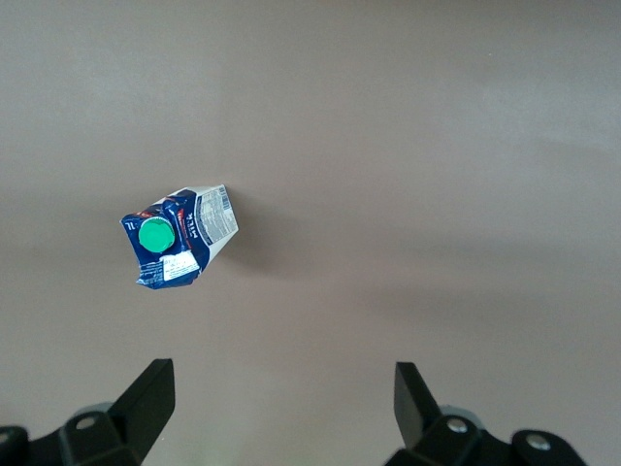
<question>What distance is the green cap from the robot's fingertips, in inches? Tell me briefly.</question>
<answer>The green cap is 9.5 inches away.</answer>
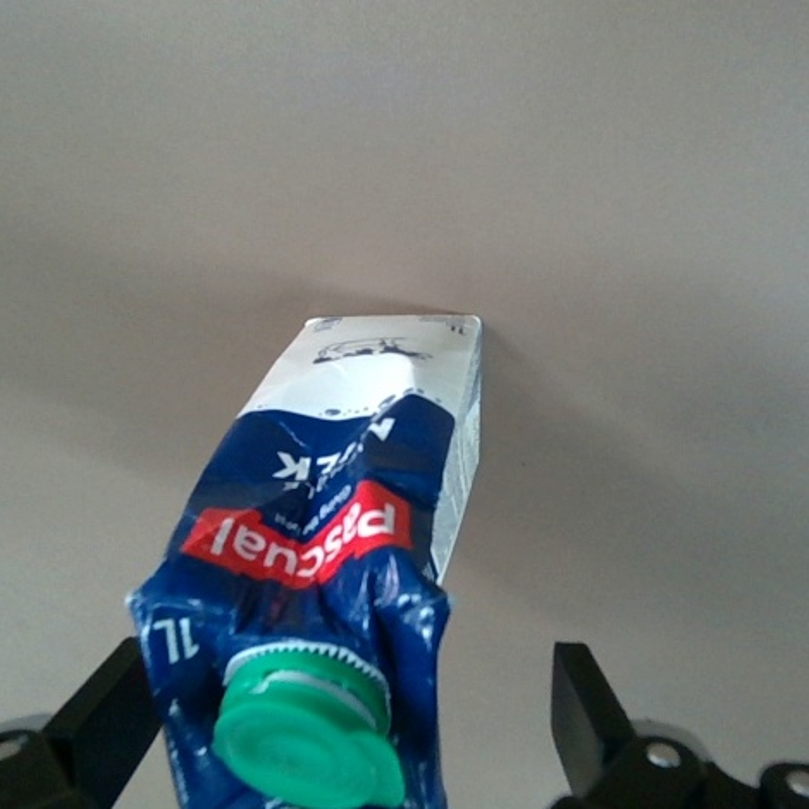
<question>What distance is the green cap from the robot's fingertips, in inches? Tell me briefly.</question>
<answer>The green cap is 2.2 inches away.</answer>
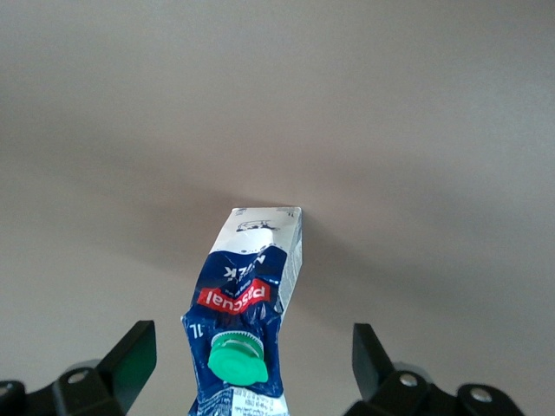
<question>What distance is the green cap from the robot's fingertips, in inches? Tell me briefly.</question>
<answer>The green cap is 1.3 inches away.</answer>
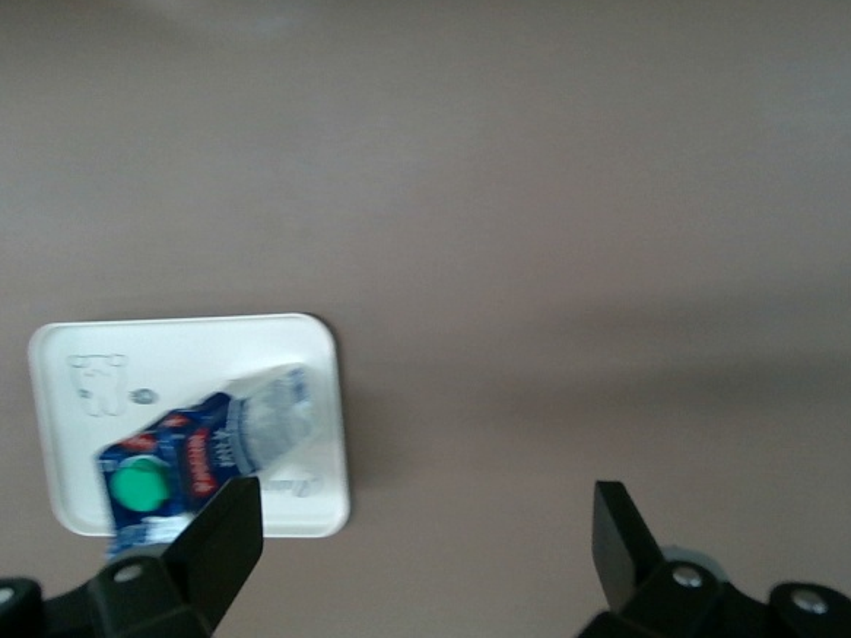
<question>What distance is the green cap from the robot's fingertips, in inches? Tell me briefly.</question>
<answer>The green cap is 10.9 inches away.</answer>
